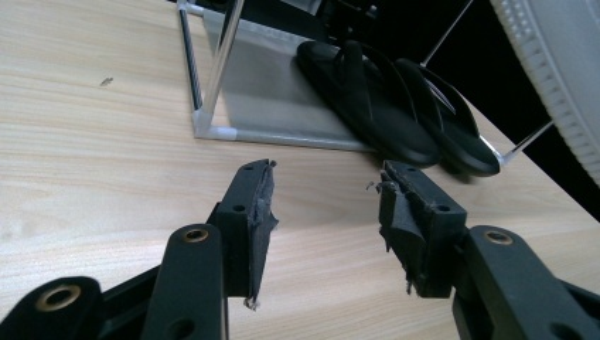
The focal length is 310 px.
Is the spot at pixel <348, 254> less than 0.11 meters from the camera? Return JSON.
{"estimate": false}
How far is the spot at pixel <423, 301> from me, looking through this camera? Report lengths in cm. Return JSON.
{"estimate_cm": 23.5}
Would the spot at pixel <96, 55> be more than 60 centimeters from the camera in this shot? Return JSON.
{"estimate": false}
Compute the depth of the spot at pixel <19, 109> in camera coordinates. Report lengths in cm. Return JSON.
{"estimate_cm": 20.8}
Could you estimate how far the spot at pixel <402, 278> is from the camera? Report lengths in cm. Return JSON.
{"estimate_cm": 24.2}
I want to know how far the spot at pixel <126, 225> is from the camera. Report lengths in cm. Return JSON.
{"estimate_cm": 18.4}
